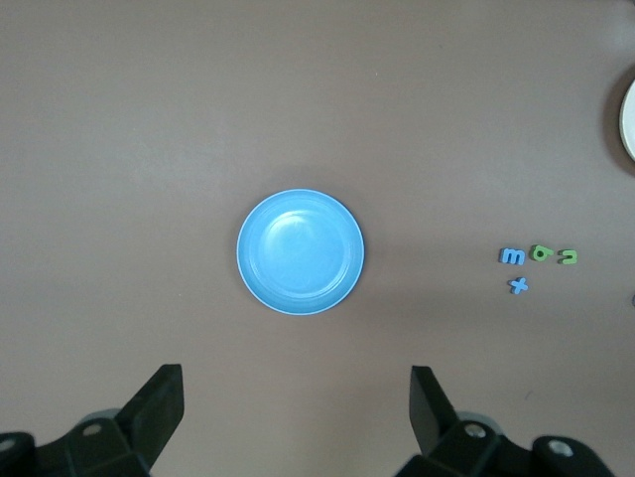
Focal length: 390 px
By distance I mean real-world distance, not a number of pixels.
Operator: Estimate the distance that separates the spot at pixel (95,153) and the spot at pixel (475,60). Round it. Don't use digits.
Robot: sixty-two centimetres
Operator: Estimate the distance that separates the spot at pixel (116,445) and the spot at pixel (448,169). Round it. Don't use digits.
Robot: sixty-one centimetres
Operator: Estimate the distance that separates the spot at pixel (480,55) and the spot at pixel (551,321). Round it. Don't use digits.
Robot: forty-six centimetres
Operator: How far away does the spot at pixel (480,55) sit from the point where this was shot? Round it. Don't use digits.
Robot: sixty centimetres
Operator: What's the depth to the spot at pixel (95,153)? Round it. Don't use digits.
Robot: sixty-one centimetres
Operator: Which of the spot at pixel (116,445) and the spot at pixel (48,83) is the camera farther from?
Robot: the spot at pixel (48,83)
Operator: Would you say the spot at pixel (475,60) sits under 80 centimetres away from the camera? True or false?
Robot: true
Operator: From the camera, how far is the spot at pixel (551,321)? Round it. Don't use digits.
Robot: sixty-five centimetres
